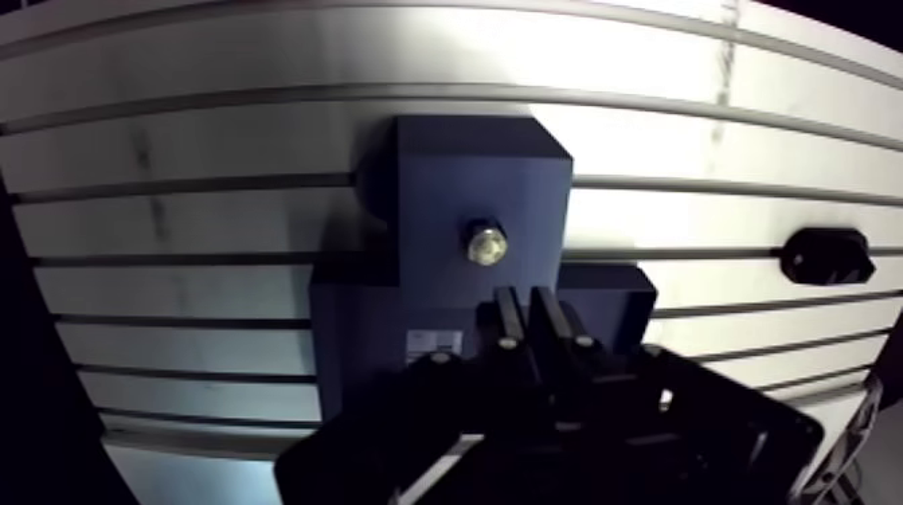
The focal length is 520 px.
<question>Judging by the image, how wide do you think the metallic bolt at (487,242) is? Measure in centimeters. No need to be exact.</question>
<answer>I'd put it at 2cm.</answer>
